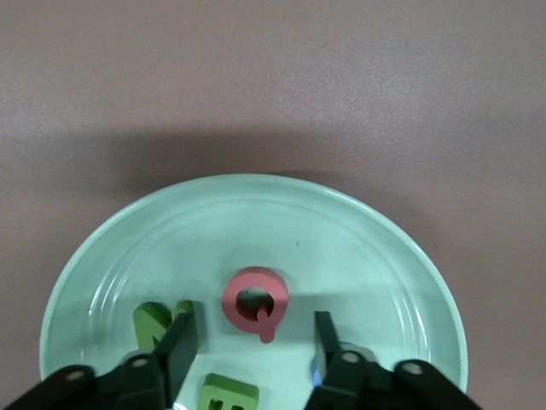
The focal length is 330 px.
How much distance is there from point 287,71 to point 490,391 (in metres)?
0.201

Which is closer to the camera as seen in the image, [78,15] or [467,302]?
[78,15]

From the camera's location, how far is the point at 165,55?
0.484ft

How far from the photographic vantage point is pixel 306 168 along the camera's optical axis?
0.515 ft

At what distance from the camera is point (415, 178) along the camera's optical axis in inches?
6.17

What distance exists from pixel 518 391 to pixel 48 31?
0.298 m

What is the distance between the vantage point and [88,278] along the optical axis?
0.153 m

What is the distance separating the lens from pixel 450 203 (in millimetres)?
159

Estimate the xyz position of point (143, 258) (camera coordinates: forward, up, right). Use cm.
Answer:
(16.3, -2.6, -6.5)

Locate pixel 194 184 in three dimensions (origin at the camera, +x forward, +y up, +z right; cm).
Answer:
(13.3, 0.9, -3.2)

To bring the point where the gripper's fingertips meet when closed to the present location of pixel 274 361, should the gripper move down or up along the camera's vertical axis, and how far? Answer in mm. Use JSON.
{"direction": "down", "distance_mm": 23}

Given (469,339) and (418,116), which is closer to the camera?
(418,116)

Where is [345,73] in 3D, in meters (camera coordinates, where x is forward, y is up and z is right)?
(0.147, 0.060, 0.031)

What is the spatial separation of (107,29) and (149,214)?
0.085m

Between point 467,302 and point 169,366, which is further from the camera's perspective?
point 467,302

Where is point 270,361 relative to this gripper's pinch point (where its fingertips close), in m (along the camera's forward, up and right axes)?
(0.012, -0.023, 0.008)

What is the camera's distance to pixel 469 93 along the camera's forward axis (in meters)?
0.148

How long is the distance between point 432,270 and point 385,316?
41 millimetres

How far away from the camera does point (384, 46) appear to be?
5.70 inches

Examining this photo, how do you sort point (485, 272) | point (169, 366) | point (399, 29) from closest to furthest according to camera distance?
point (169, 366) < point (399, 29) < point (485, 272)

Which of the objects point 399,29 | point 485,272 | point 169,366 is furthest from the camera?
point 485,272

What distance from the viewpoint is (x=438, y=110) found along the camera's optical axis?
150 mm

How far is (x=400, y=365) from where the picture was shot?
10.7 cm

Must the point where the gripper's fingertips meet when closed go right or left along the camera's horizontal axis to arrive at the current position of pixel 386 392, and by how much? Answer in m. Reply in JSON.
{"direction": "right", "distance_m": 0.045}

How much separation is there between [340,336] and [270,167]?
0.095 metres

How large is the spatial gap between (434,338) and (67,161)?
19.6 cm

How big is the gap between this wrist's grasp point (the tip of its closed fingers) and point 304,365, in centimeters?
3.8
